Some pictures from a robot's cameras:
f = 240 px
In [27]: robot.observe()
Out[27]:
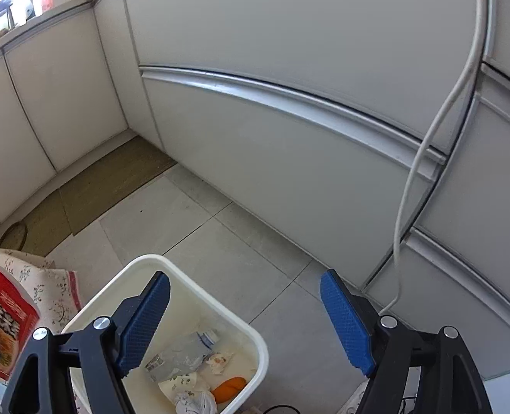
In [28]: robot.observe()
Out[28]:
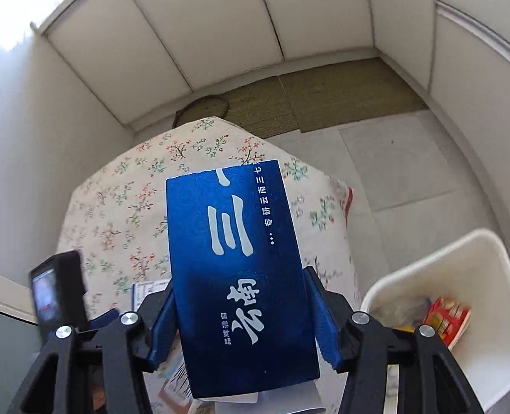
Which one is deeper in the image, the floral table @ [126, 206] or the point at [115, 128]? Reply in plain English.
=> Comparing the floral table @ [126, 206] and the point at [115, 128], the more distant object is the point at [115, 128].
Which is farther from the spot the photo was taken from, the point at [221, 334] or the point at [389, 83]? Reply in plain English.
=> Of the point at [221, 334] and the point at [389, 83], the one with the larger depth is the point at [389, 83].
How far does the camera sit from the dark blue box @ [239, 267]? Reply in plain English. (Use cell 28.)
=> In camera coordinates, the dark blue box @ [239, 267] has a depth of 97 mm.
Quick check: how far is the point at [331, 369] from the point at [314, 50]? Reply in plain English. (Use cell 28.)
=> The point at [331, 369] and the point at [314, 50] are 999 mm apart.
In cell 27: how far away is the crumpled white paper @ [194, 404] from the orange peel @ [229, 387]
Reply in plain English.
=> The vector from the orange peel @ [229, 387] to the crumpled white paper @ [194, 404] has a length of 86 mm.
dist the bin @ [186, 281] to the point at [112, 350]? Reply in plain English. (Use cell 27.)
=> A string stretched from the bin @ [186, 281] to the point at [112, 350] would measure 218 mm.
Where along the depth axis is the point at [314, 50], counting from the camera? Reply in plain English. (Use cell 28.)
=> The camera's distance to the point at [314, 50] comes out to 780 mm.
